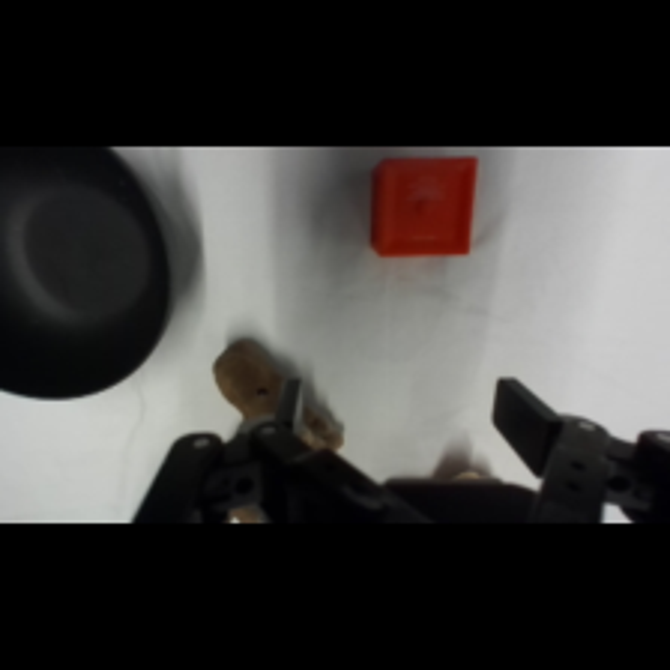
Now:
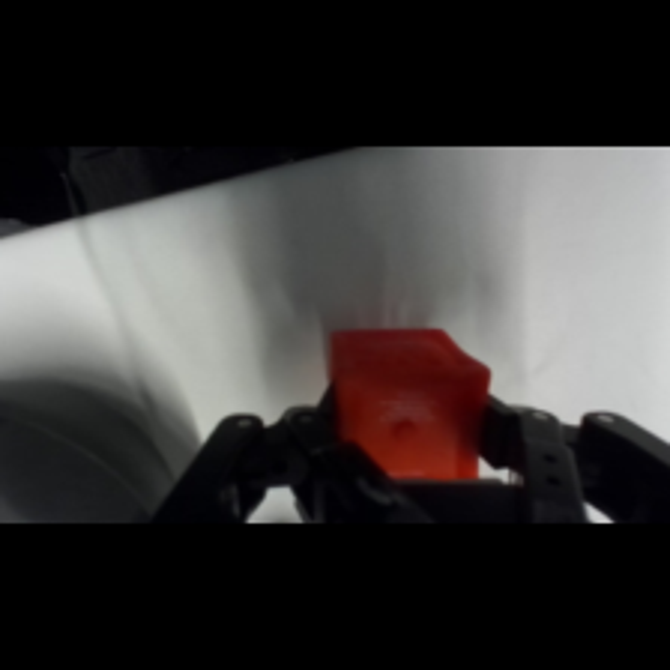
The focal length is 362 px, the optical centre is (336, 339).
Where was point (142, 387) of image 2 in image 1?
[167, 183]
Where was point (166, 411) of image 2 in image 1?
[182, 209]
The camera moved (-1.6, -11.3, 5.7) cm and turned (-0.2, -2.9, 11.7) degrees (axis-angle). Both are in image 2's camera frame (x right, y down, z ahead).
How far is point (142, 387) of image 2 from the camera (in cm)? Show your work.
Match in image 1: (167, 183)
Lens distortion: small
Corrected for the turn = (167, 183) rotated by (0.2, 2.9, -11.7) degrees = (161, 220)
Shift in y = 220 − 387 = -167 px
Pixels from centre = 220 − 339 = -119 px
Depth = (focal length × move down − pixels from centre × move ahead) ÷ shift = (362 × (-11.3) − (-119) × 5.7) ÷ (-167) = (-4090.6 − (-678.3)) ÷ (-167) = -3412.3 ÷ (-167) = 20.4 cm
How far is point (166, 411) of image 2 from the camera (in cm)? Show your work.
Match in image 1: (182, 209)
Lens distortion: small
Corrected for the turn = (182, 209) rotated by (0.2, 2.9, -11.7) degrees = (180, 242)
Shift in y = 242 − 411 = -169 px
Pixels from centre = 242 − 339 = -97 px
Depth = (focal length × move down − pixels from centre × move ahead) ÷ shift = (362 × (-11.3) − (-97) × 5.7) ÷ (-169) = (-4090.6 − (-552.9)) ÷ (-169) = -3537.7 ÷ (-169) = 20.9 cm
